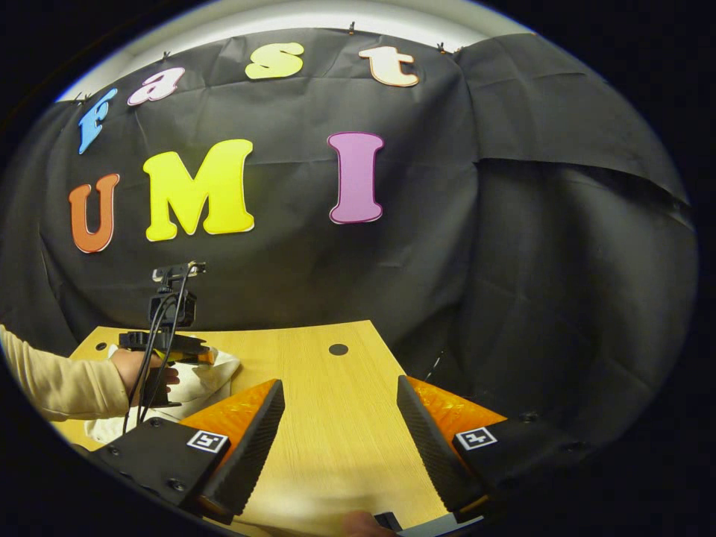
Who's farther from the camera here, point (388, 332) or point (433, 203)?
point (388, 332)

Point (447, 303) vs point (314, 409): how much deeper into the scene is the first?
45.4 cm

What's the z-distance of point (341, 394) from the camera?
46.9 cm

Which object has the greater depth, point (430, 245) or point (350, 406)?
point (430, 245)

